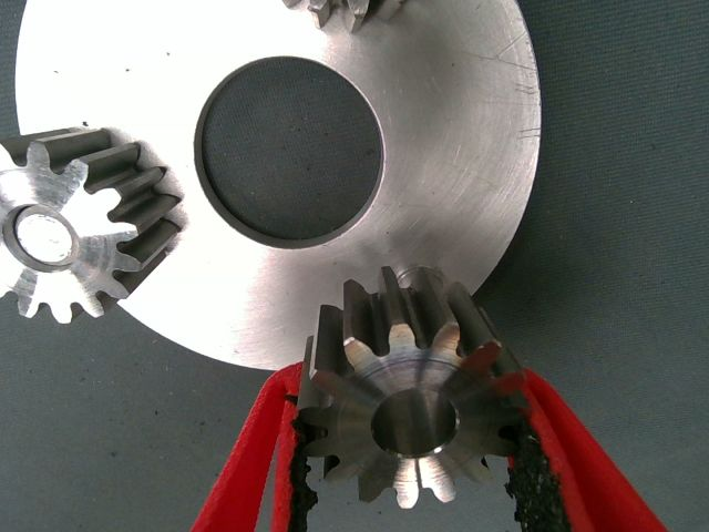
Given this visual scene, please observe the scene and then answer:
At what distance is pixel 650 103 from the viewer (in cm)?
12.5

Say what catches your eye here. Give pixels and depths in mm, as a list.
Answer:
- smaller gear (403,399): 79 mm
- round steel disc (453,143): 117 mm

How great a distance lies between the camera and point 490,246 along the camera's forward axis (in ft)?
0.42

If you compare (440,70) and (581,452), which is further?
(440,70)

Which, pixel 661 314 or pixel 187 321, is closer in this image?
pixel 187 321

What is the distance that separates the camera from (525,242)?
5.45 inches

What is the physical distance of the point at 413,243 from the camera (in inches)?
5.02

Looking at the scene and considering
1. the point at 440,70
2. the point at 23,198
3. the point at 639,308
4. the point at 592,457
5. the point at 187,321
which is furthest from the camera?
the point at 639,308

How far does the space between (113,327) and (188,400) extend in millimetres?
36

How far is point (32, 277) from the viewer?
0.10 meters

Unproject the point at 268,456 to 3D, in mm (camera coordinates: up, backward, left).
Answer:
(-31, -72, 15)

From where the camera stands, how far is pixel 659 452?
0.596 feet

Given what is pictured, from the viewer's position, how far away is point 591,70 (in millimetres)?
120

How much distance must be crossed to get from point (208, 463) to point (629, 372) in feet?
0.54

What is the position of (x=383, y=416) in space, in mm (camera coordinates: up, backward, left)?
(-27, -80, -4)

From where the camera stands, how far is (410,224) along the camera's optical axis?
12.5 cm

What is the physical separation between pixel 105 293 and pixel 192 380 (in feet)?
0.19

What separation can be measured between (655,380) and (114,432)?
0.672 ft
